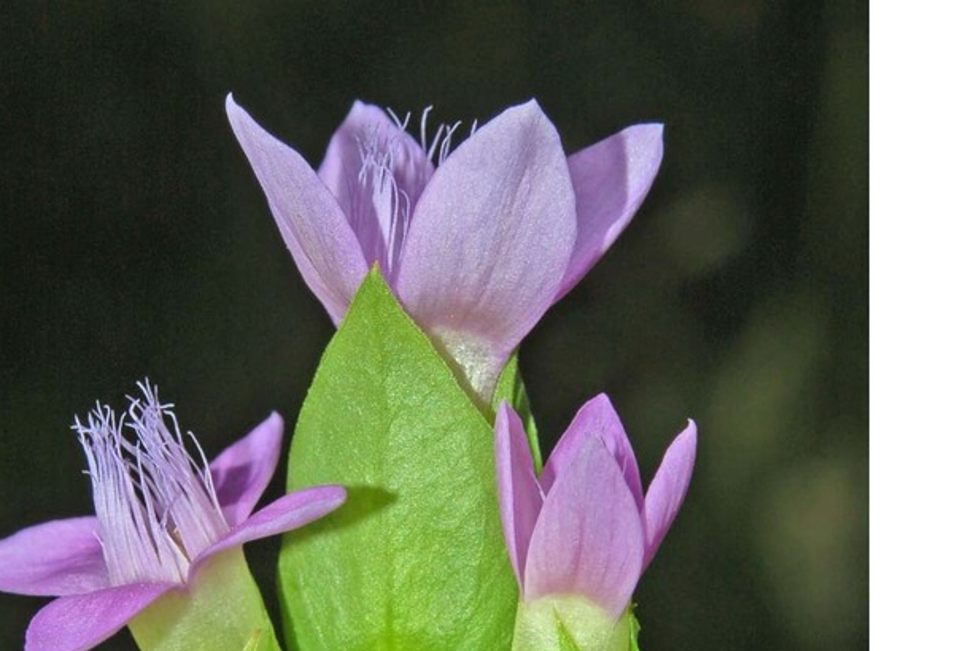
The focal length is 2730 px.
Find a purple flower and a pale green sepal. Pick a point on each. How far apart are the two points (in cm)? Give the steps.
Purple flower: at (455, 219), depth ~ 8.4 cm
Pale green sepal: at (399, 551), depth ~ 8.4 cm
Difference across the image ~ 1.0 cm
Depth difference = 8.4 - 8.4 = 0.0 cm
Straight-line distance = sqrt(difference across the image**2 + depth difference**2) = sqrt(1.0**2 + 0.0**2) = 1.0 cm
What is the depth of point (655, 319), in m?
0.113
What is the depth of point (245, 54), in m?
0.106
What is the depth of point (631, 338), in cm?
11.3
